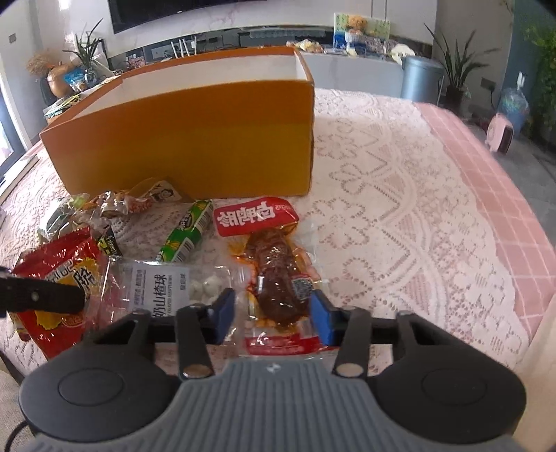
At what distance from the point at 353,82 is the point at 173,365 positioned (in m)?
1.711

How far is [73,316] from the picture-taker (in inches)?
4.76

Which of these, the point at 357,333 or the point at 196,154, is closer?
the point at 357,333

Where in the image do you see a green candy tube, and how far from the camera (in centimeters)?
[186,236], 19.9 centimeters

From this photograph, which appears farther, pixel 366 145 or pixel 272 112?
pixel 366 145

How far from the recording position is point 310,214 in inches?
9.31

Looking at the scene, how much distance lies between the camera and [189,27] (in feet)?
4.413

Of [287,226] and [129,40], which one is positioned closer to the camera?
[287,226]

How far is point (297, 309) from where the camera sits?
13.4 cm

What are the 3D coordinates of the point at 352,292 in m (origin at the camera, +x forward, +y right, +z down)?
(0.182, 0.057, 0.043)

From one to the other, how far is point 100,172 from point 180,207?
9.9 cm

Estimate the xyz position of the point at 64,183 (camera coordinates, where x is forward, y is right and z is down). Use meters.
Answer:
(0.230, -0.250, -0.061)

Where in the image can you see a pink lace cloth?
(400, 216)

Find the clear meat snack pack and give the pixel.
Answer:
(278, 275)

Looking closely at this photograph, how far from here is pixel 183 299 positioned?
0.514 feet

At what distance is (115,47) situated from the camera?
1400 mm

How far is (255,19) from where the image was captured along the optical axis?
4.300 ft

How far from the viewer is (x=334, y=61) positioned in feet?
4.255

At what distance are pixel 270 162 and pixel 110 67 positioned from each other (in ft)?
7.638

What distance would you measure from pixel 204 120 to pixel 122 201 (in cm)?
9.5

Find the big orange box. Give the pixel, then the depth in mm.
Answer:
(195, 146), 207 mm
